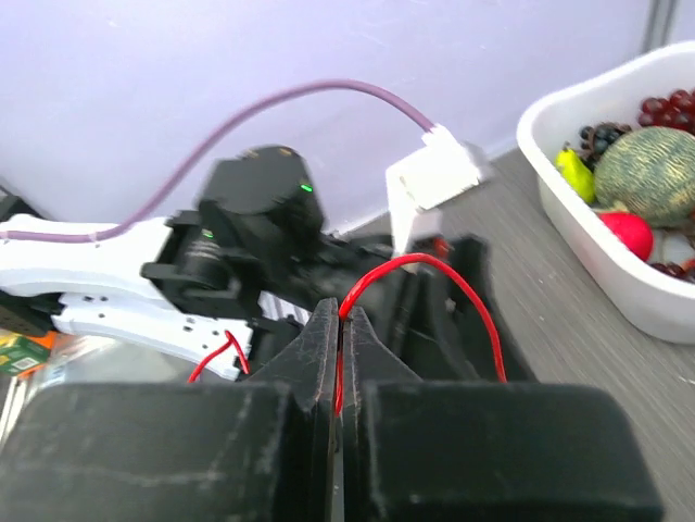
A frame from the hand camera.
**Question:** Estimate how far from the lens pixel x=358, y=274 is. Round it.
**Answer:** 27 centimetres

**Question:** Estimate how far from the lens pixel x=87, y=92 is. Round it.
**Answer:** 54 centimetres

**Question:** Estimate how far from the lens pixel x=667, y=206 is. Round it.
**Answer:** 48 centimetres

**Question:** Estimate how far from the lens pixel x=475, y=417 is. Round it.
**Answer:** 3 centimetres

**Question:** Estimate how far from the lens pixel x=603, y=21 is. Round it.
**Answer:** 67 centimetres

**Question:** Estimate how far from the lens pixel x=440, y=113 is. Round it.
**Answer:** 71 centimetres

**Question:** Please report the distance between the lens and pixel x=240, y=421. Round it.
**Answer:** 3 centimetres

